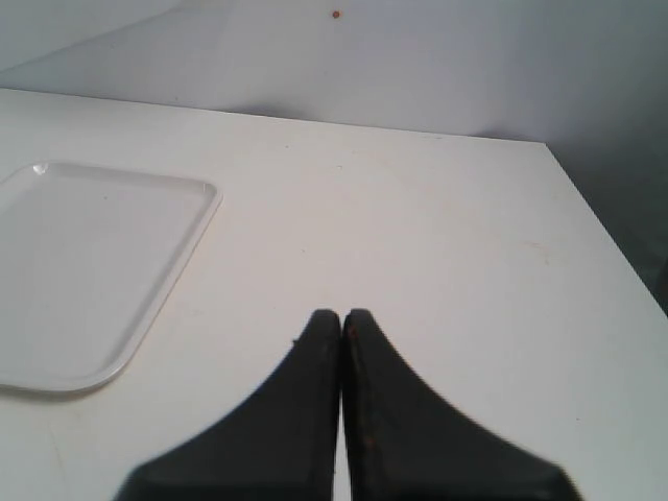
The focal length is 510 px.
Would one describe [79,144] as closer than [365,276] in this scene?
No

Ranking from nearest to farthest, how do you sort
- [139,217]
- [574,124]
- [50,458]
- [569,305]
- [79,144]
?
[50,458], [569,305], [139,217], [79,144], [574,124]

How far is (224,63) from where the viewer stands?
2.205 feet

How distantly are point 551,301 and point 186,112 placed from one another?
50.9cm

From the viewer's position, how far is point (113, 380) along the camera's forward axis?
1.050ft

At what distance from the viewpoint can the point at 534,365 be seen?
1.189ft

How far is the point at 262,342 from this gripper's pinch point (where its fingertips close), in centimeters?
24.6

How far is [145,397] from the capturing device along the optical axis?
312 mm

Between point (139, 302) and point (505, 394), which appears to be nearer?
point (505, 394)

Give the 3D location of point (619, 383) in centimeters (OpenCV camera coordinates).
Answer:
(19.7, 10.6, 35.6)

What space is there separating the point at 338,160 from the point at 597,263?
0.967 feet

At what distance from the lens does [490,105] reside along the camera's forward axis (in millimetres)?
689

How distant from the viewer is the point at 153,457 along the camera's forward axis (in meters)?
0.28

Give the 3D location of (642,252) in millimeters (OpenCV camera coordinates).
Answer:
(463, 34, 778)

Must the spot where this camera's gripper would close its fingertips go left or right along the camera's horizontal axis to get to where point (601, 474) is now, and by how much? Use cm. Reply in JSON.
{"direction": "right", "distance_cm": 15.2}

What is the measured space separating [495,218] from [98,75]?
53.9cm

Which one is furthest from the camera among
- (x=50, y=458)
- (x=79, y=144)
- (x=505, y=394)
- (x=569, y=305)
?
(x=79, y=144)

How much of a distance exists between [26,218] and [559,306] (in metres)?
0.46

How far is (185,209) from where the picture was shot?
489mm

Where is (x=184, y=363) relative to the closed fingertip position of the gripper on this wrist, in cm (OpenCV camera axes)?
(-9.8, 5.3, 21.6)

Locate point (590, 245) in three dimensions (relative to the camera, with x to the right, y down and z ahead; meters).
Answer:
(0.249, 0.016, 0.502)

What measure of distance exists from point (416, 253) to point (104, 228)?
0.28 m

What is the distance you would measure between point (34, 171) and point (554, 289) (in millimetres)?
499

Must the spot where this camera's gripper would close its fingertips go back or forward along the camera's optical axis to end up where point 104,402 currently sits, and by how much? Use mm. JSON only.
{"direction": "forward", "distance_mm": 186}

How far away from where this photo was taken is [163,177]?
0.52 meters

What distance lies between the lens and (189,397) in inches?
12.39

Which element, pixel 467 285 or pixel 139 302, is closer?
pixel 139 302
